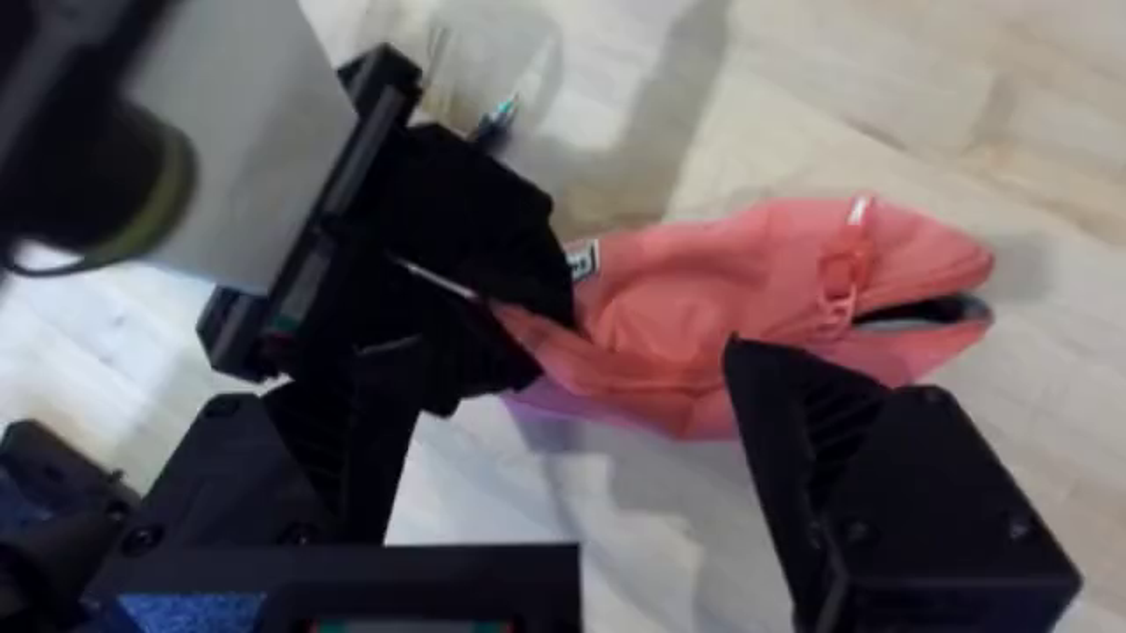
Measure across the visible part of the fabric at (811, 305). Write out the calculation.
Actual size ~ 17.2 cm
Edges: (540, 363), (990, 267)
Apparent size = sqrt((990 - 540)**2 + (363 - 267)**2) = 460 px
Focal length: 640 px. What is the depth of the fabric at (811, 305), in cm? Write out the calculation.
Depth = focal length * actual size / apparent size = 640 * 17.2 / 460 = 23.9 cm
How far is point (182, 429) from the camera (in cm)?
38.6
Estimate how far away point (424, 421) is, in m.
0.348
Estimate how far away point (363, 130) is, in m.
0.179
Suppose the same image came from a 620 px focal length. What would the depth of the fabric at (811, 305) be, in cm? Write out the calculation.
Depth = focal length * actual size / apparent size = 620 * 17.2 / 460 = 23.2 cm
